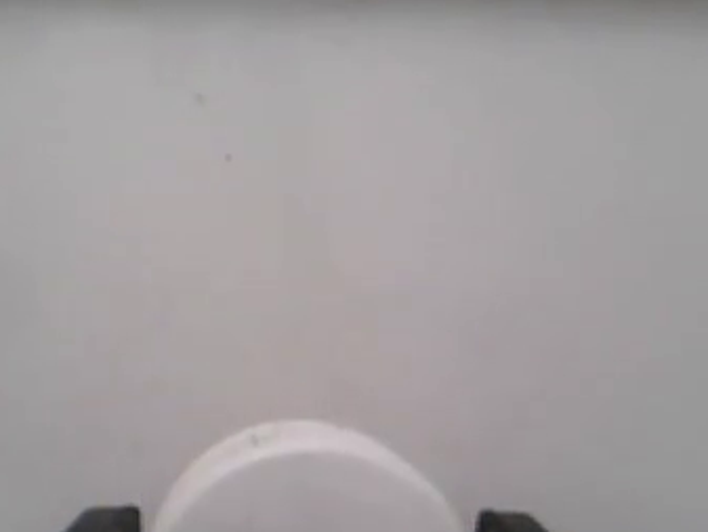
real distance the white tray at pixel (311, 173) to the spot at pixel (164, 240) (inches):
0.9
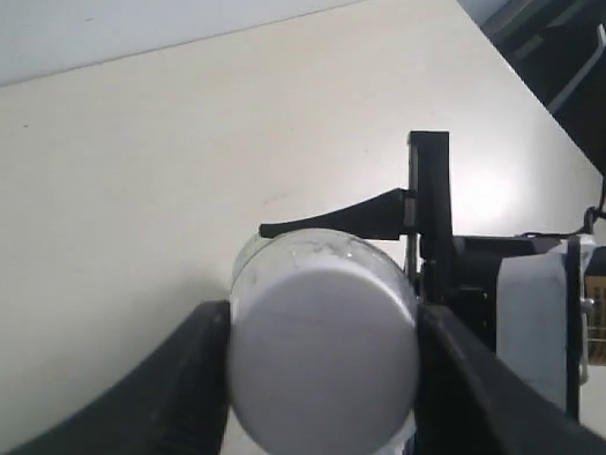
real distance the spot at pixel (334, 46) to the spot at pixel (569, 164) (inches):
14.1
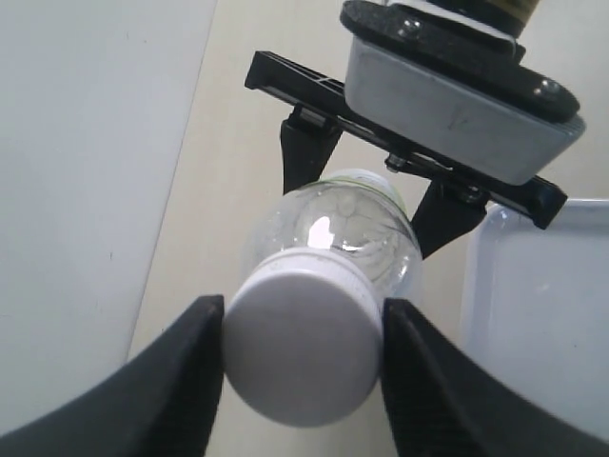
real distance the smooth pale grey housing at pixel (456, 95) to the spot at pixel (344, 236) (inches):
2.0
